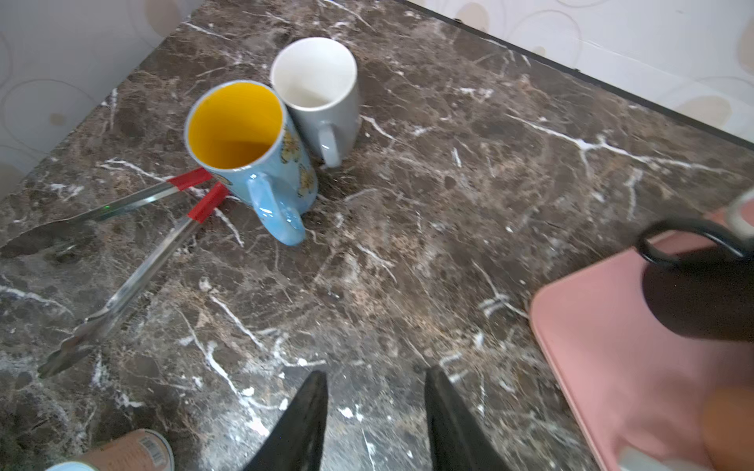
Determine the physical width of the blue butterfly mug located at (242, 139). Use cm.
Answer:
7.6 cm wide.
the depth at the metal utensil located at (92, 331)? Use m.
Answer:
0.265 m from the camera.
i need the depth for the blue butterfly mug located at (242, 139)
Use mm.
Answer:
I'd say 262 mm.
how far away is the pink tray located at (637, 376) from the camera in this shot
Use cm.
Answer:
25.6 cm.
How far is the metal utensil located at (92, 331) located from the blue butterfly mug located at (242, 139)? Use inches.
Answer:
Straight line: 9.3 in.
